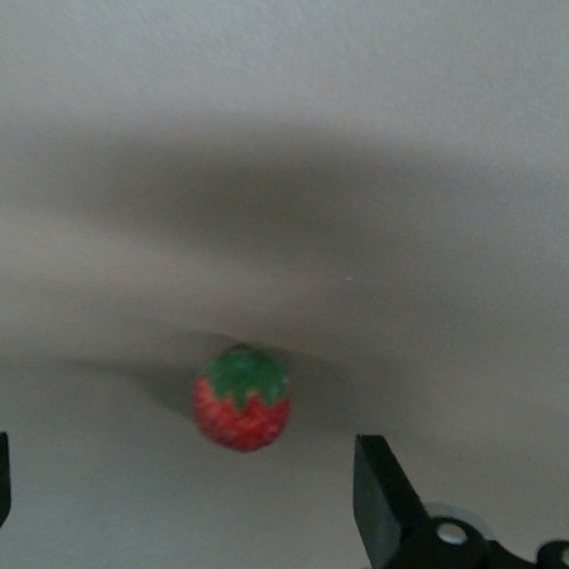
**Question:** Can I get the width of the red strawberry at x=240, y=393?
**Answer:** Just about 3.0 cm.

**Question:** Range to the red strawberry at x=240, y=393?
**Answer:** That's 18.2 cm.

